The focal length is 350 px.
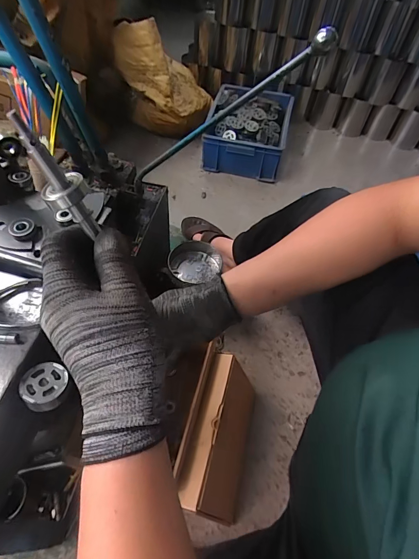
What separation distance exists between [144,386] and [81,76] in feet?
3.715

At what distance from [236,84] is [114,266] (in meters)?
1.548

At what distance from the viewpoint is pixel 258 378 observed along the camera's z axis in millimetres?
881

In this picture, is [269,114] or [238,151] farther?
[269,114]

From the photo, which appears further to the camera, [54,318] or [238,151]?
[238,151]

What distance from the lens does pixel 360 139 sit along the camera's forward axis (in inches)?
64.07

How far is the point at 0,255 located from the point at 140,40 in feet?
3.276

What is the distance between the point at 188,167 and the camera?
4.458ft

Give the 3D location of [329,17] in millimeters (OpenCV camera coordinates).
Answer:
(460, -1007, 1336)

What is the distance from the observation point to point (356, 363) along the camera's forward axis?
15.07 inches

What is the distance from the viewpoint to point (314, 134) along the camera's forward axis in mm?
1618

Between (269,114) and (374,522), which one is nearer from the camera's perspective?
(374,522)

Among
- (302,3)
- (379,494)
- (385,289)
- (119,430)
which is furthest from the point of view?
(302,3)

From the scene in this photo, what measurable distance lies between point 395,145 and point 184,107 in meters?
0.980

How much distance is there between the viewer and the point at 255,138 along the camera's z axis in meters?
1.342

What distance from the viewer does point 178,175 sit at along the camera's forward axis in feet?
4.347

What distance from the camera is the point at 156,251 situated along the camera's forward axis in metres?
0.921

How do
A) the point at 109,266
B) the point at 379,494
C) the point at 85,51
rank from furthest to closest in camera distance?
the point at 85,51
the point at 379,494
the point at 109,266

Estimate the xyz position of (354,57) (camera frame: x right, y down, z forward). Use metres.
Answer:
(0.593, -0.905, 1.415)

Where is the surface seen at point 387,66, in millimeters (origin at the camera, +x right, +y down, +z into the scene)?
(717, -859, 1401)

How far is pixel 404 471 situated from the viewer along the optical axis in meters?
0.269

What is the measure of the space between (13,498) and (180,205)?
0.905m

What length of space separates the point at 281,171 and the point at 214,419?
119.5cm
